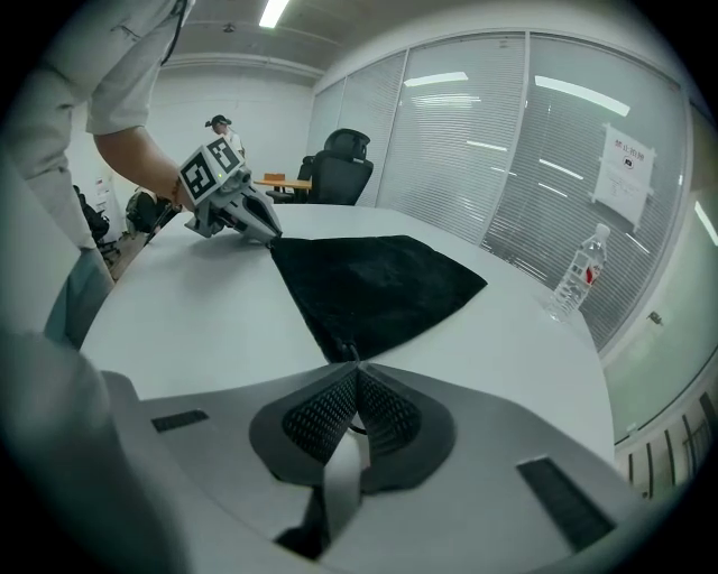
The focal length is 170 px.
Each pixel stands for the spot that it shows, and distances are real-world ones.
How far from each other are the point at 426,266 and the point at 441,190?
1.163 m

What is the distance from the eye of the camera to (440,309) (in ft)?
0.688

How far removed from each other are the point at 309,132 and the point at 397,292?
379.0 centimetres

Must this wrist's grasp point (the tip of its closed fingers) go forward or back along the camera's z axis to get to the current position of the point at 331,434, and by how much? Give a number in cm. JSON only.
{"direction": "back", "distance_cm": 2.6}

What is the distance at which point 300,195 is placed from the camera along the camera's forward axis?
2.383 metres

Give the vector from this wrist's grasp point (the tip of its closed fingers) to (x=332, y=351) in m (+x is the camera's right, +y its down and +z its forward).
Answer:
(-0.016, 0.005, 0.031)

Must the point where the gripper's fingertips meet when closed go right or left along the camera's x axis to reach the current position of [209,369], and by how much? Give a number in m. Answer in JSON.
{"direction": "left", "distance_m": 0.111}

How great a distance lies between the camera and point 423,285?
0.823ft

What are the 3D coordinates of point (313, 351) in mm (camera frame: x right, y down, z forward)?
(-39, 58, 138)

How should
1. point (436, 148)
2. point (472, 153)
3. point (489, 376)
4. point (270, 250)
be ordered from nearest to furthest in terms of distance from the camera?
point (489, 376)
point (270, 250)
point (472, 153)
point (436, 148)

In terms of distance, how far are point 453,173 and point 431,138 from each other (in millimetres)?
365

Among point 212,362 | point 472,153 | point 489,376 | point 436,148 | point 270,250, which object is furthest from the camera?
point 436,148

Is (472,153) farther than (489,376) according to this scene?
Yes

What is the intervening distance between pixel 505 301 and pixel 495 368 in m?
0.195

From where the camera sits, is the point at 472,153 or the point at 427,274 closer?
the point at 427,274

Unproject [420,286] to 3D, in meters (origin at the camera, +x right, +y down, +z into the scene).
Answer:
(0.091, 0.004, 0.247)

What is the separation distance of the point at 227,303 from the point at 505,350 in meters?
0.334

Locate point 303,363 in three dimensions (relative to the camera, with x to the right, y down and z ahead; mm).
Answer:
(-45, 65, 126)

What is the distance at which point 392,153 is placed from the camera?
1.357 meters

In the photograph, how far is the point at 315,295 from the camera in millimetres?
188

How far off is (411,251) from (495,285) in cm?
20.9

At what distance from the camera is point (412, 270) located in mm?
283

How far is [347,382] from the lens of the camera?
0.095m

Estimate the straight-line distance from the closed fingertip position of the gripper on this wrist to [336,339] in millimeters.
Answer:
38

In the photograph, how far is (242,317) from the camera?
0.149 metres

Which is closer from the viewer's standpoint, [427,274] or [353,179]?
[427,274]

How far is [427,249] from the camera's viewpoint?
385 mm
